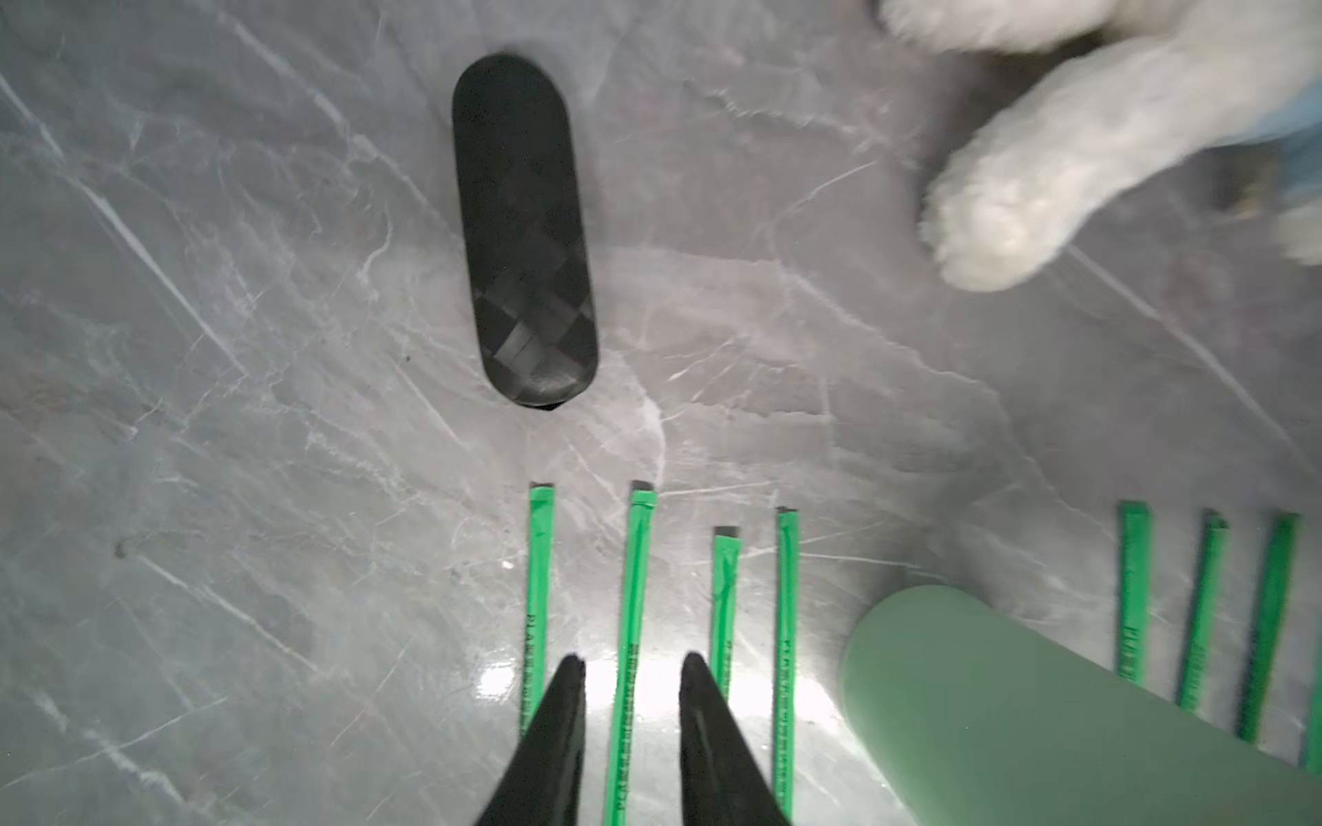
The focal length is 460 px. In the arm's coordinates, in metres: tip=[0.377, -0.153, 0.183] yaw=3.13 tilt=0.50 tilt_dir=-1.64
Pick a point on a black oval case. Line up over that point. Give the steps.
Black oval case: pixel (520, 210)
Spot straight below the gripper: (629, 521)
Gap right in the picture ≈ -0.053 m
Gap up in the picture ≈ 0.146 m
Picture right, in the arm's axes = (cos(yaw), sin(yaw)) = (cos(3.13), sin(3.13)) = (-1.000, 0.012)
Picture up, in the arm's axes = (-sin(yaw), cos(yaw)) = (-0.012, -1.000)
Move = gap right × picture right + gap up × picture up = -0.053 × (-1.000, 0.012) + 0.146 × (-0.012, -1.000) = (0.051, -0.147) m
New position = tip + move = (0.377, -0.153) + (0.051, -0.147) = (0.428, -0.300) m
Length of the move = √(0.051² + (-0.147)²) = 0.156 m
Lined up before the move (within 0.02 m)? 0.156 ≥ 0.02, so no
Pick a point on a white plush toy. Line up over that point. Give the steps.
White plush toy: pixel (1168, 113)
Spot straight below the gripper: (629, 521)
Gap right in the picture ≈ 0.224 m
Gap up in the picture ≈ 0.172 m
Picture right, in the arm's axes = (cos(yaw), sin(yaw)) = (cos(3.13), sin(3.13)) = (-1.000, 0.012)
Picture up, in the arm's axes = (-sin(yaw), cos(yaw)) = (-0.012, -1.000)
Move = gap right × picture right + gap up × picture up = 0.224 × (-1.000, 0.012) + 0.172 × (-0.012, -1.000) = (-0.226, -0.169) m
New position = tip + move = (0.377, -0.153) + (-0.226, -0.169) = (0.151, -0.322) m
Length of the move = √((-0.226)² + (-0.169)²) = 0.282 m
Lined up before the move (within 0.02 m)? 0.282 ≥ 0.02, so no
